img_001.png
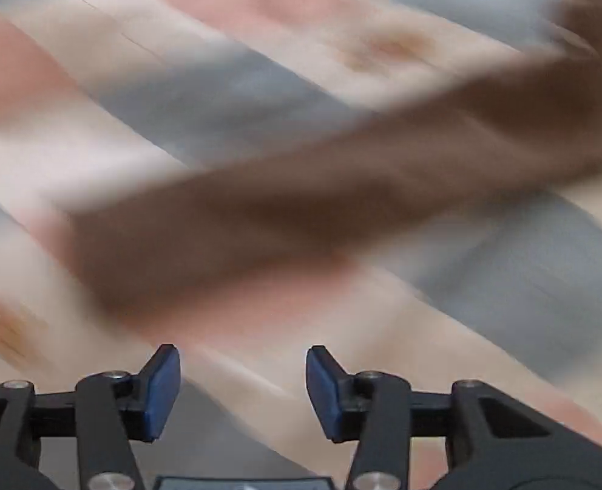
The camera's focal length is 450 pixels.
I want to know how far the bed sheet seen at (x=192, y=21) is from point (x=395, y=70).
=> 17 cm
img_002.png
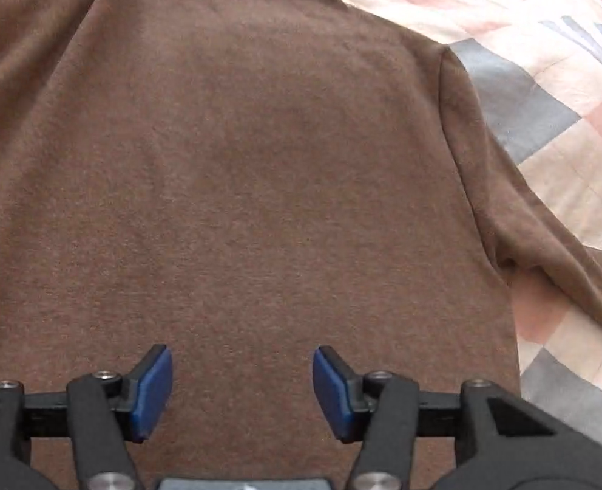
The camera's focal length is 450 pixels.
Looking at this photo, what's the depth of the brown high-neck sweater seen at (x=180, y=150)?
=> 20 cm
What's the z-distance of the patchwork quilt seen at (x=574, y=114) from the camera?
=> 37 cm
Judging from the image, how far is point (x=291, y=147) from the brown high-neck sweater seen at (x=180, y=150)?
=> 6 cm
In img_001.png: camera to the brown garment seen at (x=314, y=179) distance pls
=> 28 cm
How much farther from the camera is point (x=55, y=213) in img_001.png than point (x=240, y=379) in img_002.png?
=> 6 cm
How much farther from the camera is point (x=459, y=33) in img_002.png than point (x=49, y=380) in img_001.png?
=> 14 cm
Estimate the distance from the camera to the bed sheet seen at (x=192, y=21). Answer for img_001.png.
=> 35 cm
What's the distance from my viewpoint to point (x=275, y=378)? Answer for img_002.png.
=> 19 cm
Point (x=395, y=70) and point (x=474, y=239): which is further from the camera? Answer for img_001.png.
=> point (x=395, y=70)
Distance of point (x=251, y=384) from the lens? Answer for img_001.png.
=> 23 cm
